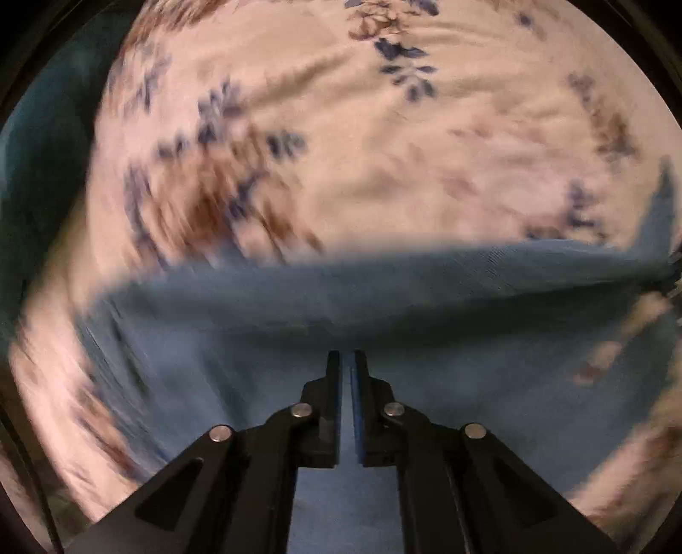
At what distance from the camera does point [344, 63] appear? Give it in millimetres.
143mm
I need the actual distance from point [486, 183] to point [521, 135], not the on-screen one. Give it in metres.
0.06m
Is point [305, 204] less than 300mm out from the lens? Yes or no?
yes
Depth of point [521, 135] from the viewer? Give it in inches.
6in
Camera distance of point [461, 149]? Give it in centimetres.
15cm
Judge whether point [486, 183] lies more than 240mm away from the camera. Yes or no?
no
